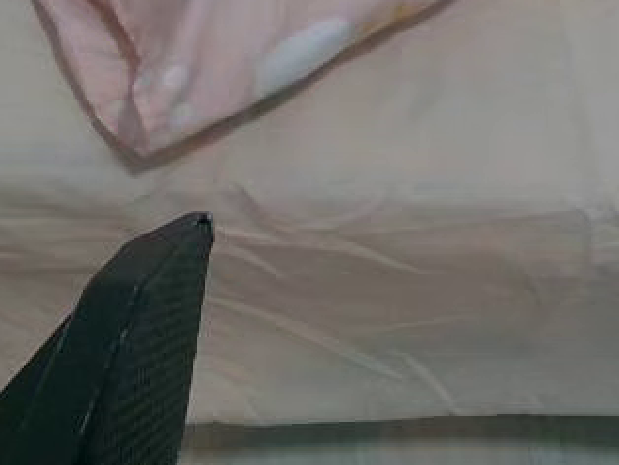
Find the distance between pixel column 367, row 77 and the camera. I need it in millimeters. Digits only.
519
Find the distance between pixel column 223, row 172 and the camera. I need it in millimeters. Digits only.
476
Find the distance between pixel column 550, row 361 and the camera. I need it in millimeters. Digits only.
606
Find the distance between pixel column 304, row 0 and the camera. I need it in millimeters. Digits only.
447
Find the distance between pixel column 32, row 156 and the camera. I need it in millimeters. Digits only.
472
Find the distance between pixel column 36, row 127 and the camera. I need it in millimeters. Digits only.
480
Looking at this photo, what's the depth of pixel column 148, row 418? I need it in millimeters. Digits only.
85
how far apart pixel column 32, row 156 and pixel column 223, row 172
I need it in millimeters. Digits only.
109
